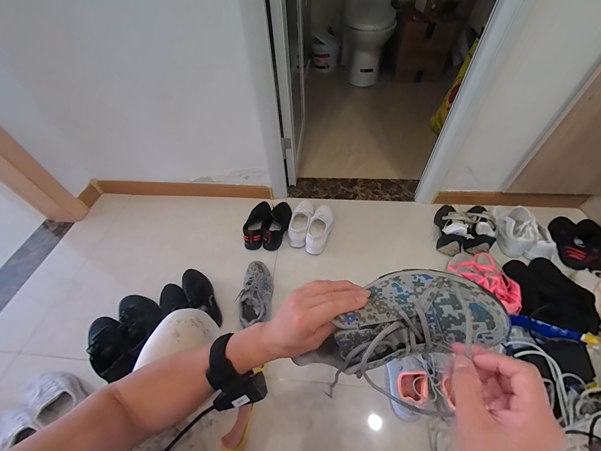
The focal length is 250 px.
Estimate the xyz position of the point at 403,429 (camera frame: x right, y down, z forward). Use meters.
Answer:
(0.277, 0.551, 0.682)

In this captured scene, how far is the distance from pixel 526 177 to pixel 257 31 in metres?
1.112

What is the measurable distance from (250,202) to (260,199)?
0.051 meters

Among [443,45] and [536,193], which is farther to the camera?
[443,45]

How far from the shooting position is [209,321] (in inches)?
17.26

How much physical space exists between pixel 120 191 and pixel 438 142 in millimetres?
1557

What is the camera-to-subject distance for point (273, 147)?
108.0 centimetres

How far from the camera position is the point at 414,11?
188.5 cm

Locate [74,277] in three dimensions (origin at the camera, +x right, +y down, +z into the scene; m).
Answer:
(-0.946, 0.216, 1.057)

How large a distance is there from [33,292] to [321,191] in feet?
4.231

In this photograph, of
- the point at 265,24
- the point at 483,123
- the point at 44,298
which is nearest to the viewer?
the point at 265,24

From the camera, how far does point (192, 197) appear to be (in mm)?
1306

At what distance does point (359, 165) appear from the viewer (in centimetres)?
150.1

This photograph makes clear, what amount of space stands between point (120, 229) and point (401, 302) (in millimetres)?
1313

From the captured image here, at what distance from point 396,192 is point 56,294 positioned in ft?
5.076

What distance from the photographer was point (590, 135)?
848 mm

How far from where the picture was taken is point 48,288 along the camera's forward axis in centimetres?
102.3

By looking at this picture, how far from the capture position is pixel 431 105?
78.68 inches

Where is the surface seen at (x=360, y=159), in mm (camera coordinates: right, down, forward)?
(364, -400, 1529)

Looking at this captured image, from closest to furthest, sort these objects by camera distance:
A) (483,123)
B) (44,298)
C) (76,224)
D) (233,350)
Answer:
(233,350), (483,123), (44,298), (76,224)

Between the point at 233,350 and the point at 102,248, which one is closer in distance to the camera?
the point at 233,350

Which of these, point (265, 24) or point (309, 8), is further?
point (309, 8)

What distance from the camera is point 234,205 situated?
1237 millimetres
